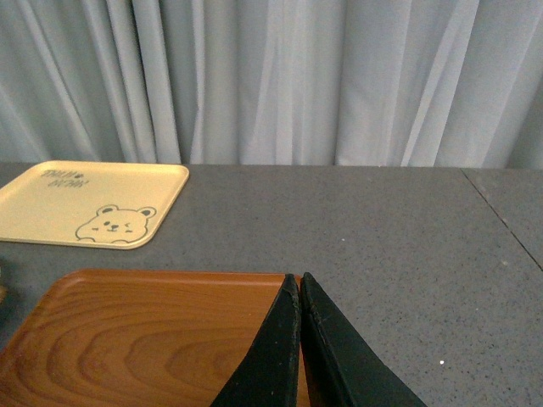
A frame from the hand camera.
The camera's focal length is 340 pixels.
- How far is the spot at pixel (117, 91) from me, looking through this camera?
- About 578 millimetres.
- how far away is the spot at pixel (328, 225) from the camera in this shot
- Looks like 494 millimetres.
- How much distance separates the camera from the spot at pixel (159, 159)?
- Estimated at 666 millimetres.
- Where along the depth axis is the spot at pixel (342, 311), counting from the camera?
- Around 369 millimetres.
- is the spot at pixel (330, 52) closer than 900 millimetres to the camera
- yep
